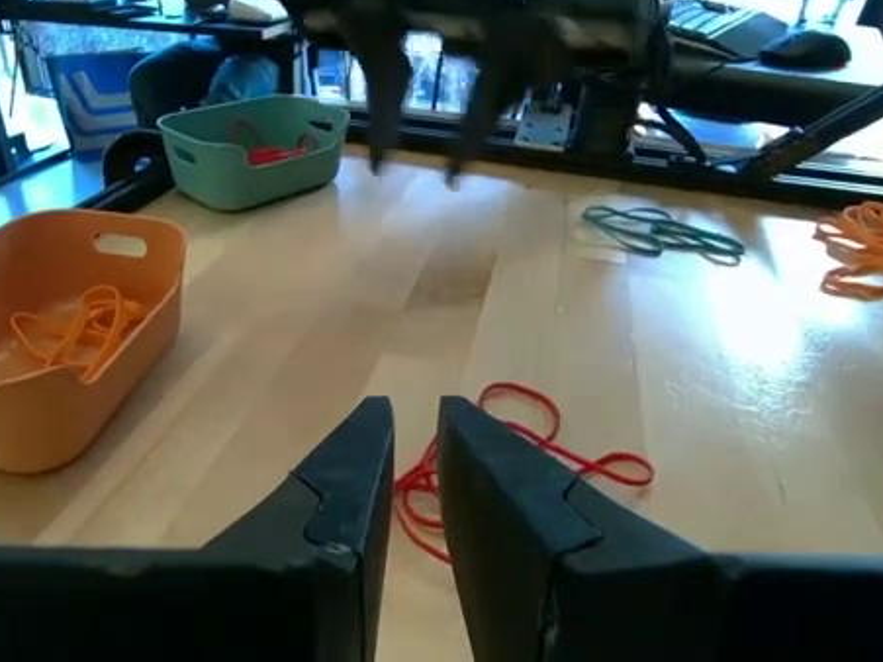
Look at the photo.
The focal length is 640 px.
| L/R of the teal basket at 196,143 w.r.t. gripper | left |
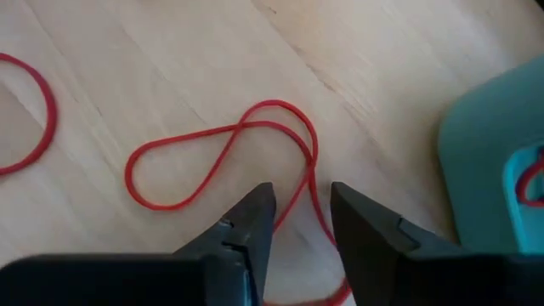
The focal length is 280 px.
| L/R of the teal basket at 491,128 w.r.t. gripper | right |
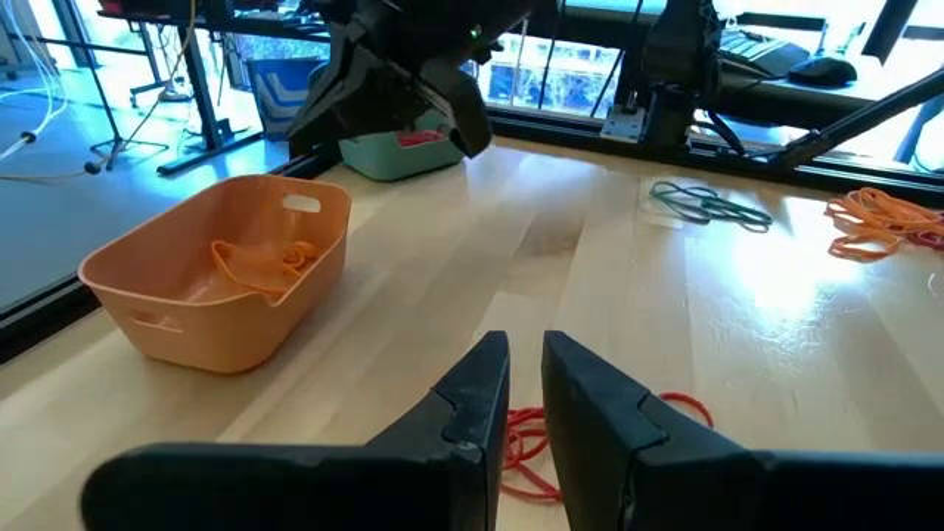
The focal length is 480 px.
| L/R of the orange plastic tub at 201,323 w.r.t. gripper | left |
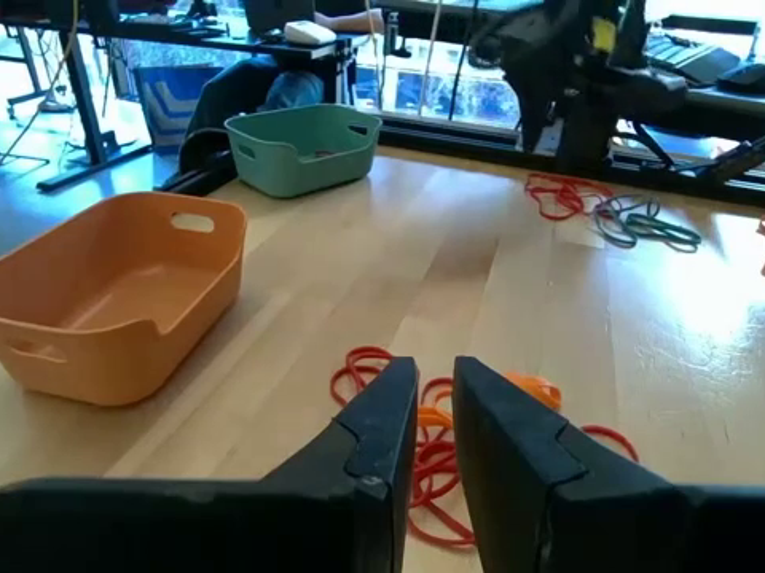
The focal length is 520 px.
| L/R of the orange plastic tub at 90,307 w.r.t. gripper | left |
